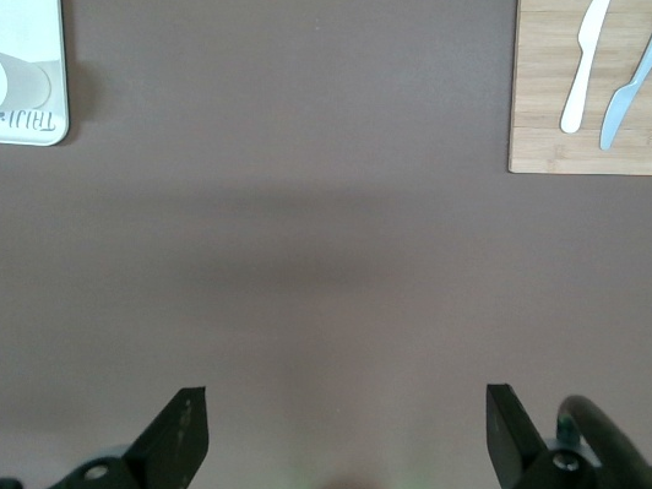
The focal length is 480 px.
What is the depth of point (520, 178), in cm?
59.3
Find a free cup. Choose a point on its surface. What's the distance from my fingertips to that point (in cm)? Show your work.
Where the fingertips would meet: at (346, 392), depth ≈ 16.4 cm
Free cup: at (16, 83), depth ≈ 54.6 cm
Forward = object depth - fingertip depth = 54.6 - 16.4 = 38.2 cm
Right of the fingertips ≈ -40.9 cm
Down from the fingertips ≈ -21.8 cm
Straight-line distance = √(forward² + right² + down²) = √(38.2² + (-40.9)² + (-21.8)²) = 60.1 cm
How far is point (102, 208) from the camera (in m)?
0.632
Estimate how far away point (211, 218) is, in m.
0.626
